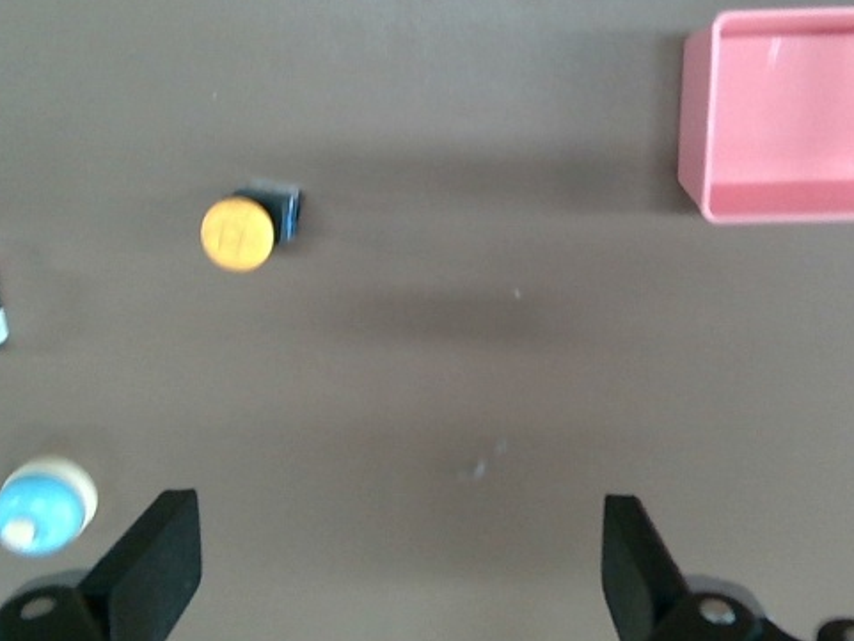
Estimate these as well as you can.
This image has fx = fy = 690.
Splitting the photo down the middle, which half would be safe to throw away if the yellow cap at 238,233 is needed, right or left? Right
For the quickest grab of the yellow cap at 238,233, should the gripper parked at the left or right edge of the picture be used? Left
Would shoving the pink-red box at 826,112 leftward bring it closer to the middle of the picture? Yes
